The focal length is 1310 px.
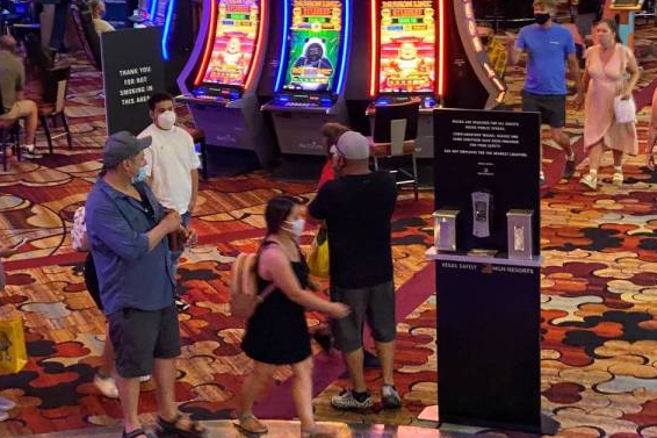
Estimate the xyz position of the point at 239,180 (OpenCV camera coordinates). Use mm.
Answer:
(-745, -321, 10953)

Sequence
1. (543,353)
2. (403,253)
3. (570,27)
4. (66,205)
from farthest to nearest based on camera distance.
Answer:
(570,27), (66,205), (403,253), (543,353)

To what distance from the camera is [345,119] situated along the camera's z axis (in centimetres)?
1064

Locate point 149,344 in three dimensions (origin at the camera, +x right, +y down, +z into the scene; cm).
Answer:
(-77, 54, 561)

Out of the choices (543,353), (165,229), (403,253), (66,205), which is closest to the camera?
(165,229)

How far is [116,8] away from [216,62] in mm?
8885

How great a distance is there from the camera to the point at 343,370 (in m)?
6.74

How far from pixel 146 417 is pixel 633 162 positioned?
6.04 meters

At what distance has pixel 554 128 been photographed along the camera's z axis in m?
10.2

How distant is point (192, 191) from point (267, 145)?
158 inches

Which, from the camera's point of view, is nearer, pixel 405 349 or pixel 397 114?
pixel 405 349

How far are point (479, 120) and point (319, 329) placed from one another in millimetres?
1275

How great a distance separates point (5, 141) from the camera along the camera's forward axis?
38.0ft

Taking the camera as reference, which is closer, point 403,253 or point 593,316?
point 593,316

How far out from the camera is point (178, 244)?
21.5 ft

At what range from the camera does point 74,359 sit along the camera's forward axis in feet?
22.8

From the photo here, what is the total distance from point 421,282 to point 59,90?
5412mm

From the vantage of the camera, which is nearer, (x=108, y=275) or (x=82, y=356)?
(x=108, y=275)

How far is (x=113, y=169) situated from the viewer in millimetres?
5481

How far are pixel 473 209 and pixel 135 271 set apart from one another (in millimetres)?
1524

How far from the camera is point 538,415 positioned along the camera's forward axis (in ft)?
19.3

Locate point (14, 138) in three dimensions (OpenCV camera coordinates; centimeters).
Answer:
(-291, -74, 1205)

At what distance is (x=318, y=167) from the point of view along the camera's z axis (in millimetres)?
10858
